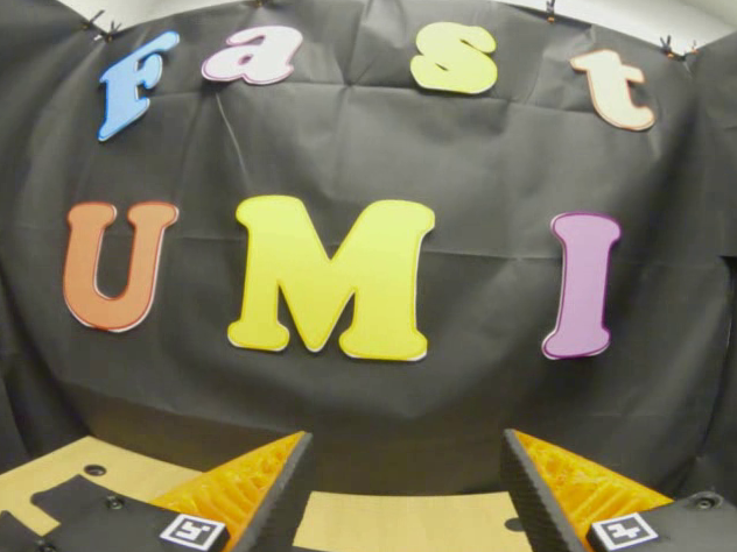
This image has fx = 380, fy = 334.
Q: What's the range from the camera to pixel (x=416, y=401) in cm?
A: 60.4
Q: Depth estimate for pixel (x=574, y=147), please. (Unit: cm)
A: 65.6
Q: distance from camera to pixel (x=687, y=453) in cm?
A: 56.3
